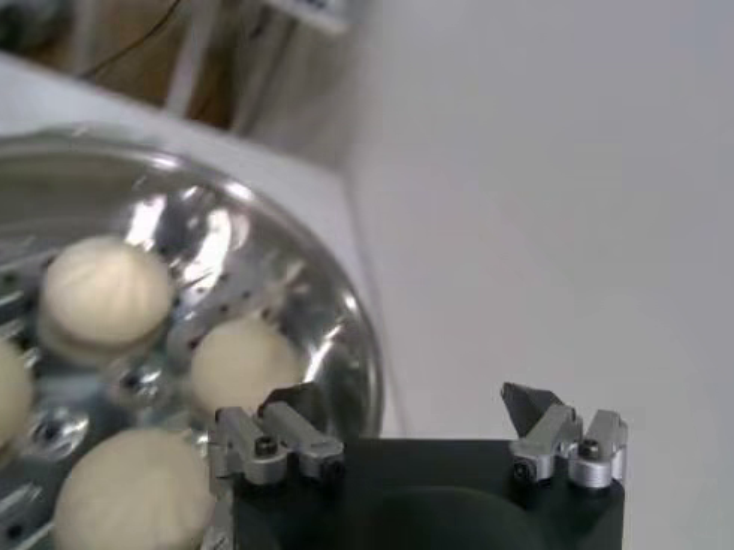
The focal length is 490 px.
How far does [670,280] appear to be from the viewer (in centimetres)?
35.2

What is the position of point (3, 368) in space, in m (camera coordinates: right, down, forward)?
(-0.187, 0.048, 0.258)

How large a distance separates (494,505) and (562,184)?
1.289ft

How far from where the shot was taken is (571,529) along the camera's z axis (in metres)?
0.128

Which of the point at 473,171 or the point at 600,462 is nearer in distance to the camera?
the point at 600,462

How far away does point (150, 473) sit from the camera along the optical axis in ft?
0.841

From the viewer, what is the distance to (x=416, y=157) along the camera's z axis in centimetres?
71.1

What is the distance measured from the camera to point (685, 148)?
36.1 cm

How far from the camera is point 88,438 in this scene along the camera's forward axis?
0.293 metres

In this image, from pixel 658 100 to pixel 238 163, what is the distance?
1.891 feet

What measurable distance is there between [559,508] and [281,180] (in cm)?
71.7

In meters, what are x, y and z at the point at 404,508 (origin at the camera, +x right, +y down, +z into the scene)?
(0.010, 0.063, 0.132)

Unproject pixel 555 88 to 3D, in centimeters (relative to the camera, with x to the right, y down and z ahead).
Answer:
(19.4, -19.1, 49.4)

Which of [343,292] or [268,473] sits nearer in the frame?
[268,473]

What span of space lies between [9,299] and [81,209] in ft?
0.268

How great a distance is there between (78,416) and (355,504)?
0.774ft

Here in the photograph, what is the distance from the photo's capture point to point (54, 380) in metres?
0.304

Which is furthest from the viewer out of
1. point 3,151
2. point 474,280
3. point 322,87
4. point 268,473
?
point 322,87

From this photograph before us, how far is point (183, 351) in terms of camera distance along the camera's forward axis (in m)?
0.355

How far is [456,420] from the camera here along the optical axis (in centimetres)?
53.0

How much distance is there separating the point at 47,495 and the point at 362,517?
0.736ft

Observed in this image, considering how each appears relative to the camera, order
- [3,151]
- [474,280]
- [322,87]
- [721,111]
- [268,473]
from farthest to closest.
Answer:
[322,87] → [474,280] → [721,111] → [3,151] → [268,473]

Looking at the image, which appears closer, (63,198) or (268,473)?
(268,473)
